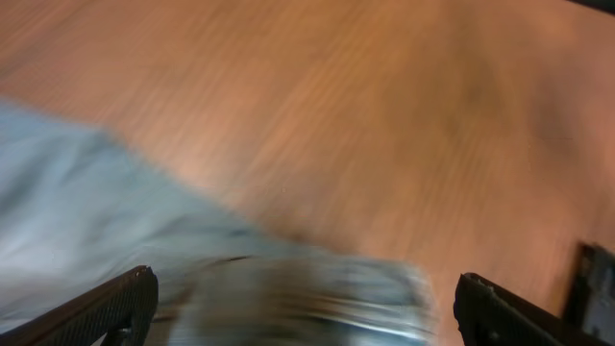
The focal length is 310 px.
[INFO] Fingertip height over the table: 19.1 cm
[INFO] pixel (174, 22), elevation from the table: 0.0 cm
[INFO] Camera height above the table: 28.8 cm
